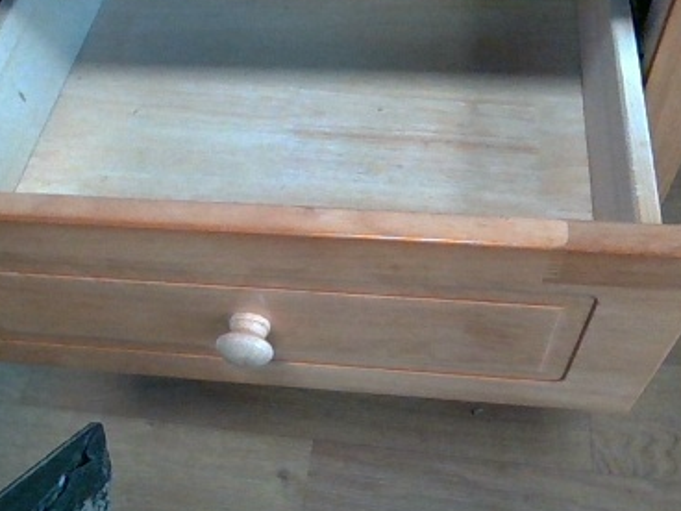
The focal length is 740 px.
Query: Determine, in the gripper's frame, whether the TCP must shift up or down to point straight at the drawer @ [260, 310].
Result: down
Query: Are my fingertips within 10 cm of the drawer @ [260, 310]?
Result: nope
